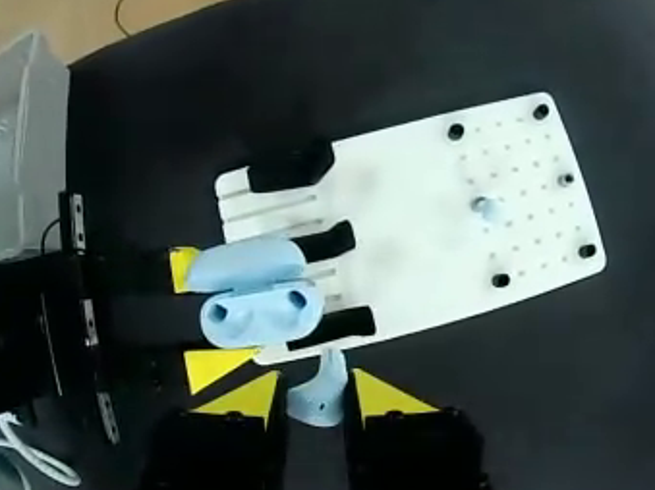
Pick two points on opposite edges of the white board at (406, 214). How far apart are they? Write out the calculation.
Actual size ≈ 15.7 cm
Endpoints: (382, 130), (438, 325)
Apparent size = √((438 - 382)² + (325 - 130)²) = 203 px
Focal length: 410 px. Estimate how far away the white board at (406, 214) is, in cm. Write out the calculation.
Depth = focal length × actual size / apparent size = 410 × 15.7 / 203 = 31.7 cm
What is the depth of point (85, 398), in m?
0.168
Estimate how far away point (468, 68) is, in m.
0.321
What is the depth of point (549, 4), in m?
0.318
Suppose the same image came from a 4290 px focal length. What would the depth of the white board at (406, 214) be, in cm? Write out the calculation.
Depth = focal length × actual size / apparent size = 4290 × 15.7 / 203 = 331.8 cm
